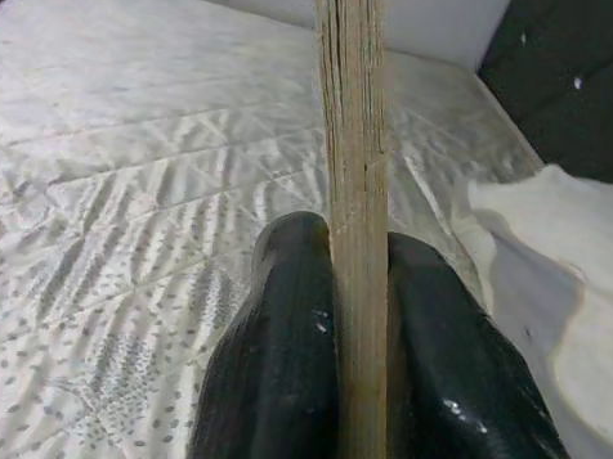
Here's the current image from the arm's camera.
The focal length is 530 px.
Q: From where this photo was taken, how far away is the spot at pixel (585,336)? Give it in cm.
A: The spot at pixel (585,336) appears at a camera distance of 50.6cm.
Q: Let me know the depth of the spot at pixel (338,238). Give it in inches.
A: The distance from the camera to the spot at pixel (338,238) is 3.0in.
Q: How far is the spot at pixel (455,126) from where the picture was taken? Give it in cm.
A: The spot at pixel (455,126) has a depth from the camera of 110.2cm.
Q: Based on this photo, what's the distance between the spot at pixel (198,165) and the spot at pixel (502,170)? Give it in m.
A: A straight line from the spot at pixel (198,165) to the spot at pixel (502,170) would be 0.591m long.
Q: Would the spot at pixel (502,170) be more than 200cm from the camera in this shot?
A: no
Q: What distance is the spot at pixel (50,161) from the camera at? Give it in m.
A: In camera coordinates, the spot at pixel (50,161) has a depth of 0.657m.
